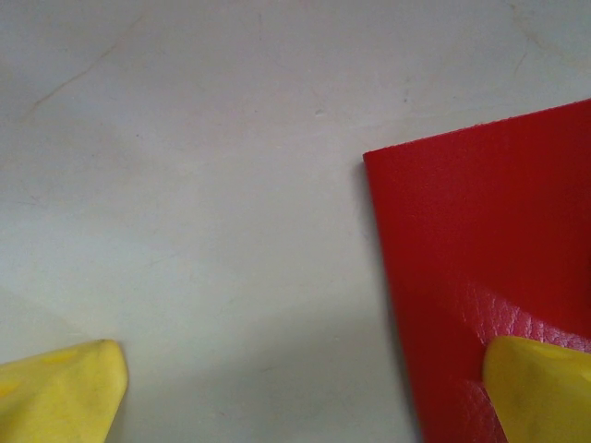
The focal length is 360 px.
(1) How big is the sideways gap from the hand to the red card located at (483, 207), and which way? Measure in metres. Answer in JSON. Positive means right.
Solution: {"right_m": 0.048}
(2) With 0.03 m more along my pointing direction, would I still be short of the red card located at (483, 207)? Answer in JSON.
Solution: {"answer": false}
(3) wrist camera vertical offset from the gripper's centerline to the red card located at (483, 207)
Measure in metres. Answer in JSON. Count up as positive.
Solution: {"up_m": 0.034}
